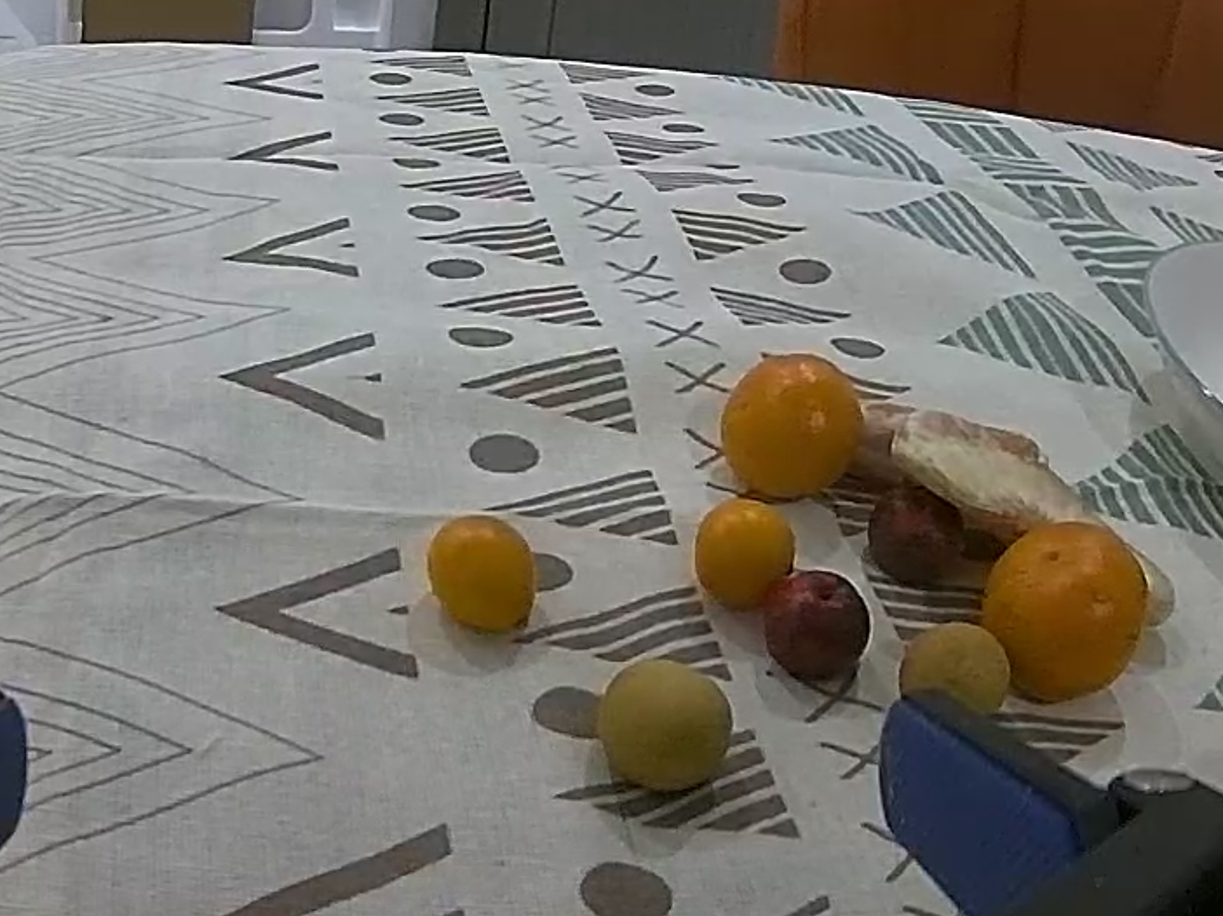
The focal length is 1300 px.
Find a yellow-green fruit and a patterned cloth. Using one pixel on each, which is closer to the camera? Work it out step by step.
Yellow-green fruit: pixel (662, 720), depth ≈ 24.9 cm
Patterned cloth: pixel (110, 420), depth ≈ 33.6 cm
Depths: 24.9 < 33.6
Closer to the camera: yellow-green fruit
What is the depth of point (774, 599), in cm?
28.8
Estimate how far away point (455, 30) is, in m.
1.83
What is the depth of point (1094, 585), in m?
0.27
